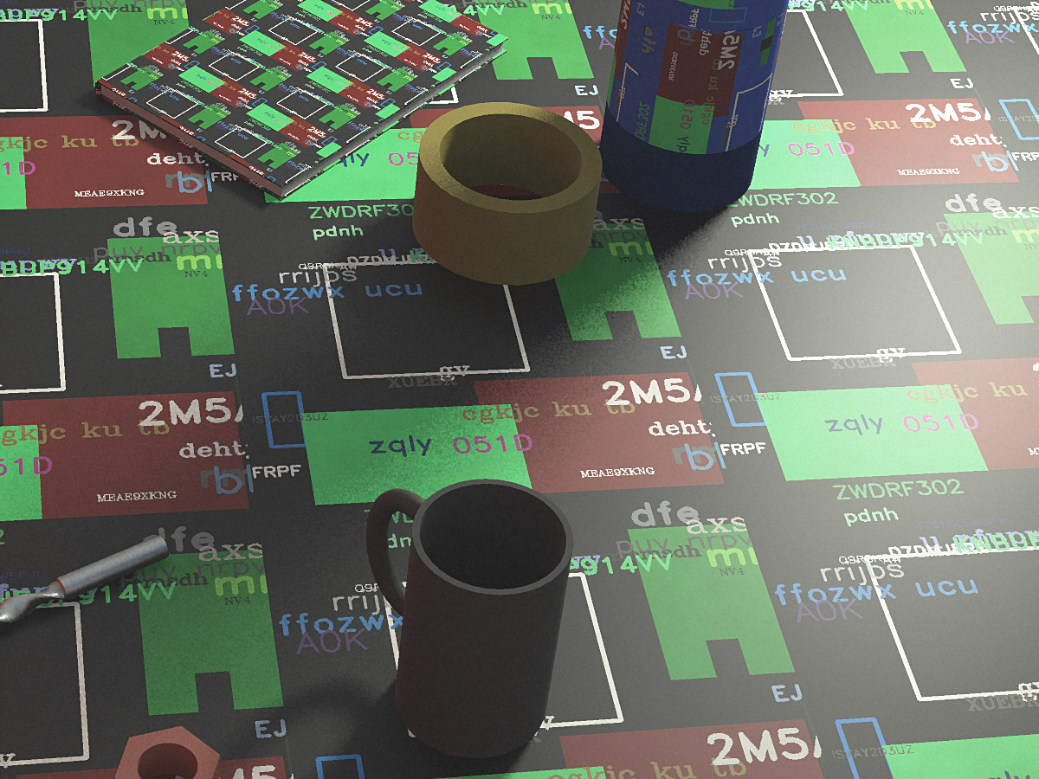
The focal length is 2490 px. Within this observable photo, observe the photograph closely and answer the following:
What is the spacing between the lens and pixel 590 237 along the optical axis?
1.336 metres

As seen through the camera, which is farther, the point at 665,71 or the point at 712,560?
the point at 665,71

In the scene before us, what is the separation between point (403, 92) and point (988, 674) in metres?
0.493

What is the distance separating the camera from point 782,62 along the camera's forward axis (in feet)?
4.892

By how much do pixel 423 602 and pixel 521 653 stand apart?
4.6cm

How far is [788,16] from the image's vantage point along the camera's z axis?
152.9 cm

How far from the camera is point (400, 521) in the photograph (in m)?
1.170

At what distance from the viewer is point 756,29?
1.299 m

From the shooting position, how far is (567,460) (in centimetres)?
121.3

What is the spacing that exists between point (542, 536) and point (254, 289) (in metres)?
0.296

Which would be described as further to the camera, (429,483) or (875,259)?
(875,259)

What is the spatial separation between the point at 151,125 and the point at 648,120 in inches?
10.87

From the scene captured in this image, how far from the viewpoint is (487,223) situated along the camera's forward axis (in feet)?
4.208

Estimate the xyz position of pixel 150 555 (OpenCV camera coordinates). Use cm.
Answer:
(-16.7, 7.5, 112.5)

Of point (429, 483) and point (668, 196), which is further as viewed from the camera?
point (668, 196)

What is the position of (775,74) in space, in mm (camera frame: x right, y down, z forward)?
(152, -187, 1481)

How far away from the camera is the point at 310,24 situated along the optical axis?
145.2 centimetres
